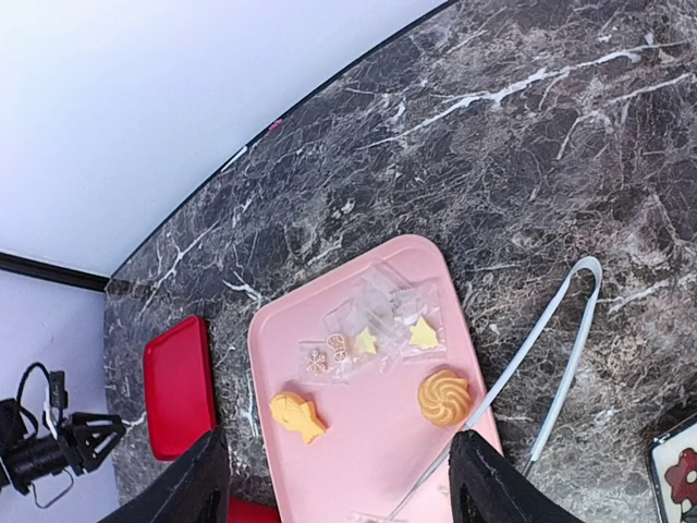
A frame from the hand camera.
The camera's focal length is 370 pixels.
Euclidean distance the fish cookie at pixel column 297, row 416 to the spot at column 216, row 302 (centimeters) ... 20
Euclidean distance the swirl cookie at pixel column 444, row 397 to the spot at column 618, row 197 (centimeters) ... 19
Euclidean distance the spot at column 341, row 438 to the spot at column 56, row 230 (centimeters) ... 64
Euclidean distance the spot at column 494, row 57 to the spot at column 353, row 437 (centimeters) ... 36
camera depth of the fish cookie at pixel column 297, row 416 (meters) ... 0.31
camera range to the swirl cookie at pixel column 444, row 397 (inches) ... 9
